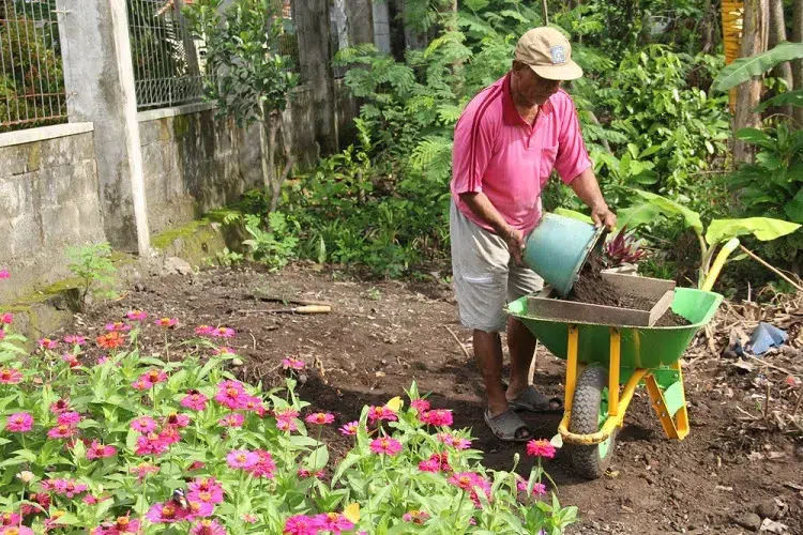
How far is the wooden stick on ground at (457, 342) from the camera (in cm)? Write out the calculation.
Edges: (446, 324), (470, 357)
Actual size ≈ 26.2 cm
Size in the image = √((470 − 446)² + (357 − 324)²) = 41 px
Focal length ≈ 1030 px
Distance from the camera = focal length × actual size / size in the image = 1030 × 26.2 / 41 = 658.2 cm
